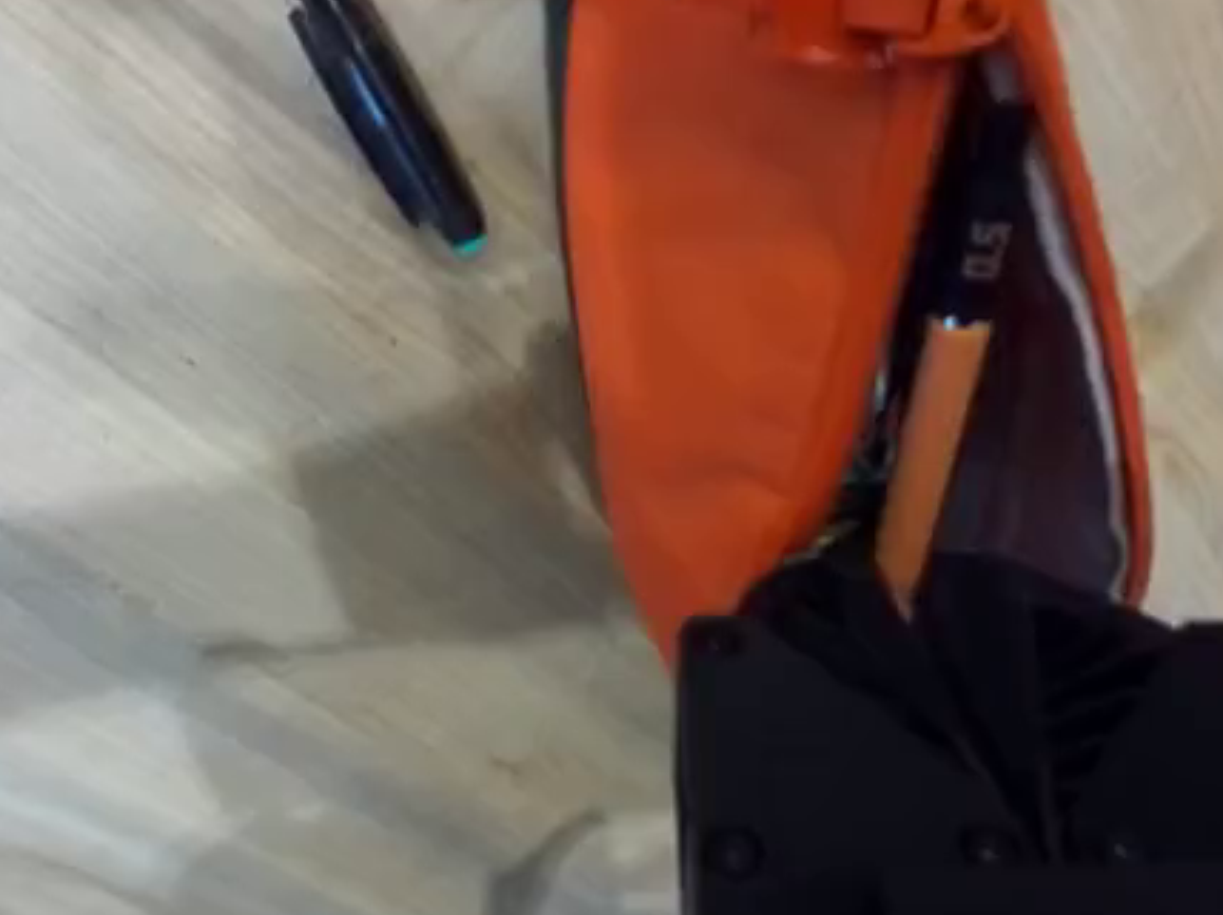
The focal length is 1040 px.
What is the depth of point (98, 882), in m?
0.304
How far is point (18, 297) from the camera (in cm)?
22.1
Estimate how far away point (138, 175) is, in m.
0.214
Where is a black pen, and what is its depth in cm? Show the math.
Position in the image: (369, 81)
Edges: (351, 132), (421, 94)
Apparent span = sqrt((421 - 351)**2 + (132 - 94)**2) = 80 px
True span ~ 1.6 cm
Depth = focal length * true span / apparent span = 1040 * 1.6 / 80 = 20.8 cm
